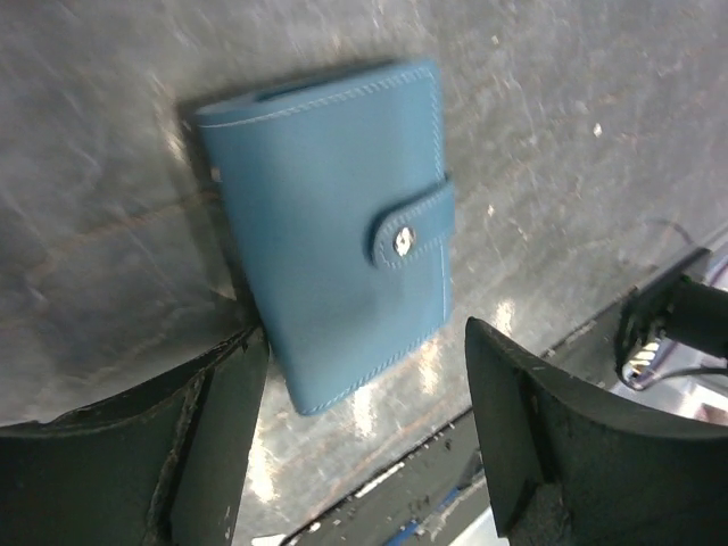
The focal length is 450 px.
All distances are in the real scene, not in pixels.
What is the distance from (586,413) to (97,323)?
117 millimetres

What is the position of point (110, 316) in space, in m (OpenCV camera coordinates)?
(-0.070, 0.011, 0.119)

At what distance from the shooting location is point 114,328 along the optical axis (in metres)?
0.121

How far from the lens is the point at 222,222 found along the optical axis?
5.13 inches

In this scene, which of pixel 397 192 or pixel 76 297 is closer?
pixel 76 297

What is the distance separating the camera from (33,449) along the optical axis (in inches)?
1.79

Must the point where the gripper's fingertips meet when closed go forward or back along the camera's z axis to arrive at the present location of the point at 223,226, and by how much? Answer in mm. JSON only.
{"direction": "back", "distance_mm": 18}

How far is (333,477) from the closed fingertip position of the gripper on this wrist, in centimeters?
9.6

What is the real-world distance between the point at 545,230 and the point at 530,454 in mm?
190

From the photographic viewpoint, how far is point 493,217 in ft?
0.711

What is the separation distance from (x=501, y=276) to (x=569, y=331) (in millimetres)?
126

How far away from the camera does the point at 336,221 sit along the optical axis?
0.130 m

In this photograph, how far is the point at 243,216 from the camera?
11.8 cm

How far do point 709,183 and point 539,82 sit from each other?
34.1 centimetres

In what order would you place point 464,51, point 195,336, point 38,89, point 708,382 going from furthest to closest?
point 708,382 → point 464,51 → point 195,336 → point 38,89

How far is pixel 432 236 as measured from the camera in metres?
0.158

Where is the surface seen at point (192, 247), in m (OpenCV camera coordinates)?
(-0.051, -0.008, 0.127)

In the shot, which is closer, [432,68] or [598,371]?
[432,68]

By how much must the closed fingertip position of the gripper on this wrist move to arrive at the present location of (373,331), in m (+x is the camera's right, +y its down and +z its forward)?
(0.003, 0.000, 0.008)

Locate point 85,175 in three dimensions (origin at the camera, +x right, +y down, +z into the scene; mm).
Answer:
(-67, -23, 105)

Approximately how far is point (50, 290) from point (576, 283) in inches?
11.77

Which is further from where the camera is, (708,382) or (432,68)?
(708,382)

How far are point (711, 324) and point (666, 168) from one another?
161 mm

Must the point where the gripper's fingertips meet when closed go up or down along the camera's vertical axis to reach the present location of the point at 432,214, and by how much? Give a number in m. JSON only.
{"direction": "up", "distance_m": 0.040}

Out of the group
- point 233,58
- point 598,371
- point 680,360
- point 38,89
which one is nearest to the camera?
point 38,89

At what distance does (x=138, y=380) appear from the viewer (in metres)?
0.130

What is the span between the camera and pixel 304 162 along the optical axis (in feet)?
0.386
